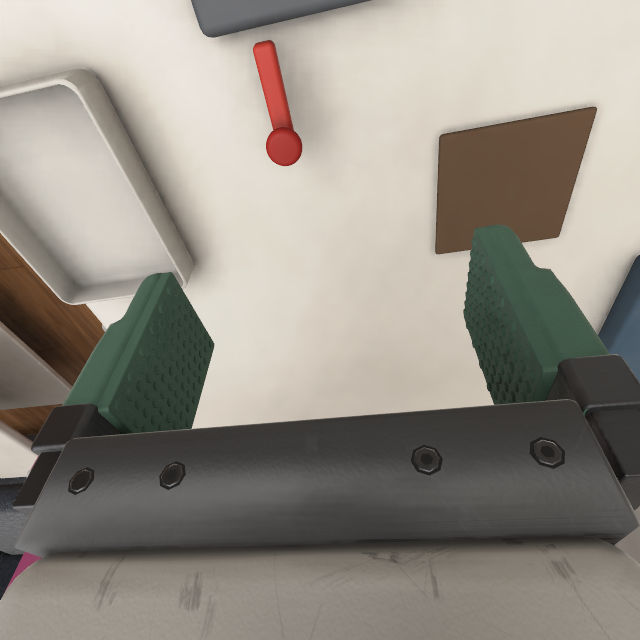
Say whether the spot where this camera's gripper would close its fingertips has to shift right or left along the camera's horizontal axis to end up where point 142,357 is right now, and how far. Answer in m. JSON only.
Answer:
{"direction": "left", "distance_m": 0.050}

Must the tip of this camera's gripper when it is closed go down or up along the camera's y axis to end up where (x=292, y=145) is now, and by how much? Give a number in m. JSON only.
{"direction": "up", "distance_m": 0.095}

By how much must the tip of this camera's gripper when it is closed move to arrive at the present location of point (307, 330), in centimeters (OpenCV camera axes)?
(-1.5, 2.0, 27.1)

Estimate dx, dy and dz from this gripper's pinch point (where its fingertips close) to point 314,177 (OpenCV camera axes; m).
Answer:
(-0.006, -0.098, 0.153)

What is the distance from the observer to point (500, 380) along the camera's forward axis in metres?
0.10

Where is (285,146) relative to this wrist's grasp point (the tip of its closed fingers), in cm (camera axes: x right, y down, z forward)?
(-2.2, -9.4, 9.4)

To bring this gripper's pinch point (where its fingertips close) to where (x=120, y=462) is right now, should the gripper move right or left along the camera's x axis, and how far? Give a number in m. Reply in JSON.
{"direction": "left", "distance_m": 0.038}

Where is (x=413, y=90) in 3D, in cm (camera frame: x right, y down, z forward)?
(6.0, -14.7, 24.3)

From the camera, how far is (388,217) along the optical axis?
1.007 feet

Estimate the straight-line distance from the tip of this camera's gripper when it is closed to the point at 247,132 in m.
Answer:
0.18

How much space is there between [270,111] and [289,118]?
1.2 cm

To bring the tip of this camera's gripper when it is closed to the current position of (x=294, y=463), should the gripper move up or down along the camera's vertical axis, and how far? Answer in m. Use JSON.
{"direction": "down", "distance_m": 0.033}

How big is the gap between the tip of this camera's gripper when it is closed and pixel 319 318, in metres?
0.26

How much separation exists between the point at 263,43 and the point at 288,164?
61mm

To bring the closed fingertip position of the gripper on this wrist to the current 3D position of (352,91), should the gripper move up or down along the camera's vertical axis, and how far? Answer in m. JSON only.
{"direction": "up", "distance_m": 0.138}

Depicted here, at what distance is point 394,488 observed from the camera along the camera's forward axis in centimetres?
5.8

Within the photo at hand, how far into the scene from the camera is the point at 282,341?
0.41 m

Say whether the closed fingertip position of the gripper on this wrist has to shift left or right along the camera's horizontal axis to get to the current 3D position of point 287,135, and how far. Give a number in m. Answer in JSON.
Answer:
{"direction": "left", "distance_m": 0.021}

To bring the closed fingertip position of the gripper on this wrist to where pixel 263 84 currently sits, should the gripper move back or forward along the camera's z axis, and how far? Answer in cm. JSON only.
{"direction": "forward", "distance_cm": 8.3}
